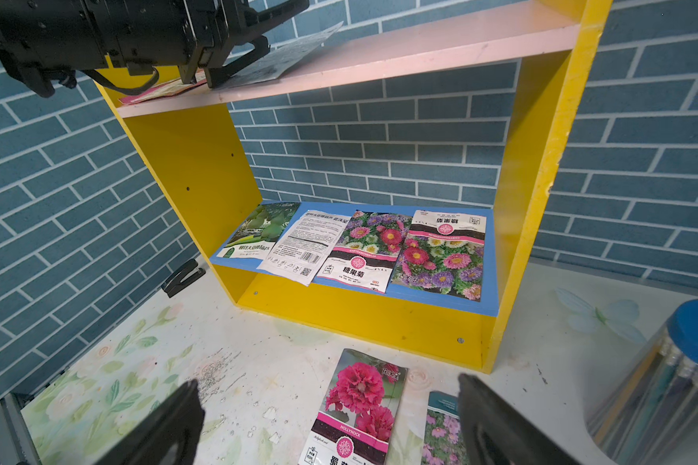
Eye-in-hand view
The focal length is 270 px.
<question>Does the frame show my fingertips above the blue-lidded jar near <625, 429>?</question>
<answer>Yes.</answer>
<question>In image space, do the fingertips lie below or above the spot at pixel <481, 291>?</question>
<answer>In the camera image, the fingertips are below the spot at pixel <481, 291>.</answer>
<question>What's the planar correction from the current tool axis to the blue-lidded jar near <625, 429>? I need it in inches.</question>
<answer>Go 12.4 in to the right and 8.0 in down.</answer>
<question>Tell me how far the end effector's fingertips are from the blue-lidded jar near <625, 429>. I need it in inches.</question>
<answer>Something like 15.3 in.</answer>
